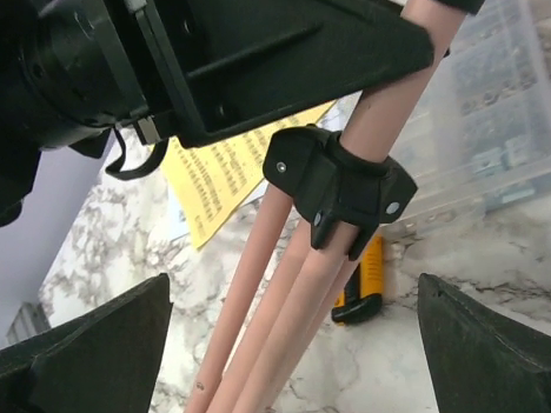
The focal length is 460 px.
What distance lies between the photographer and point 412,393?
268 millimetres

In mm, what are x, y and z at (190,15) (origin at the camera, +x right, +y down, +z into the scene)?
(-29, -66, 164)

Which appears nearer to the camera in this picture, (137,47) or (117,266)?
(137,47)

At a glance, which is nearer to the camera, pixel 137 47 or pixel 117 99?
pixel 137 47

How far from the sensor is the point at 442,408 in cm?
11.8

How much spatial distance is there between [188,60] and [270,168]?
0.165 feet

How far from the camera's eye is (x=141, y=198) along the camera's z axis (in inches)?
26.43

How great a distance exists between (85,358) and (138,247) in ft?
1.770

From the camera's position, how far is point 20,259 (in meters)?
0.844

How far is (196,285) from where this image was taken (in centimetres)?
48.4

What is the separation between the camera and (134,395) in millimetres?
120

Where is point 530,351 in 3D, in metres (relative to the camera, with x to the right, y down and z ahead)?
(0.046, 0.026, 0.079)

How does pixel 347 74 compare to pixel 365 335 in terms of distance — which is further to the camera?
pixel 365 335

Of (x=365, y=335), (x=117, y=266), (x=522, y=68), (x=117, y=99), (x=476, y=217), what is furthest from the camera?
(x=117, y=266)

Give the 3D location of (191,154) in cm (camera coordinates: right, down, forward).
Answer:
(-10.1, -6.2, 57.0)

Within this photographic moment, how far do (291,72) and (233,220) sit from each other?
33.2 centimetres

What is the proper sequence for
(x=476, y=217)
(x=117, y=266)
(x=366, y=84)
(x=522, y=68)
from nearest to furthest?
(x=366, y=84) → (x=522, y=68) → (x=476, y=217) → (x=117, y=266)

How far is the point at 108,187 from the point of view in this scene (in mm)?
782

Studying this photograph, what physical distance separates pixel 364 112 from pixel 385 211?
3.6 centimetres

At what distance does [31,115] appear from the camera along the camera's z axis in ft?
0.719

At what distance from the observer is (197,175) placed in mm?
555

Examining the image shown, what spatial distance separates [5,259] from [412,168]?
0.766 metres

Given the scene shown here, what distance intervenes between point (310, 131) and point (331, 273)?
55 millimetres
